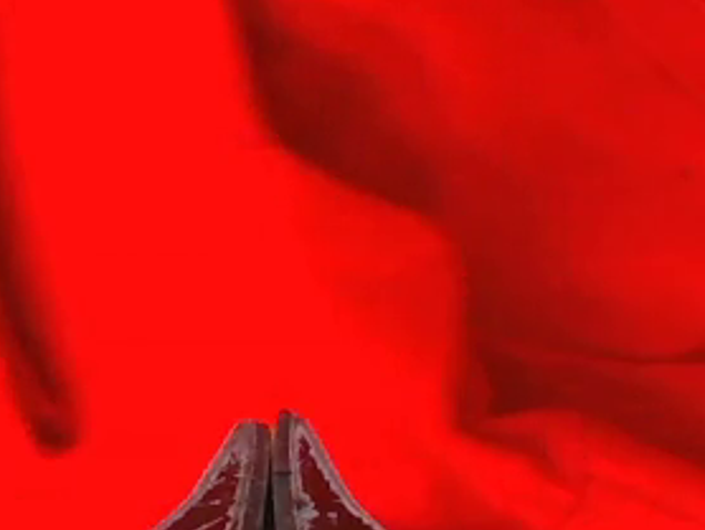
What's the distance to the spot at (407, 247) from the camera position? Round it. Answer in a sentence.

Seen from the camera, the spot at (407, 247) lies at a depth of 17 centimeters.

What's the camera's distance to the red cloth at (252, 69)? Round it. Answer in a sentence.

The red cloth at (252, 69) is at a depth of 18 centimeters.

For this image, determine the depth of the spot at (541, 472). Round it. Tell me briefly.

The depth of the spot at (541, 472) is 16 centimeters.

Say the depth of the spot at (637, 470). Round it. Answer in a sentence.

The z-distance from the camera to the spot at (637, 470) is 16 centimeters.

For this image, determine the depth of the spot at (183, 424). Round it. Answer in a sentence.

The camera is separated from the spot at (183, 424) by 20 centimeters.

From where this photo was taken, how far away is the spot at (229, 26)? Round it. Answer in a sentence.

The camera's distance to the spot at (229, 26) comes out to 17 centimeters.

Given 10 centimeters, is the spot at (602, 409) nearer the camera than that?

no

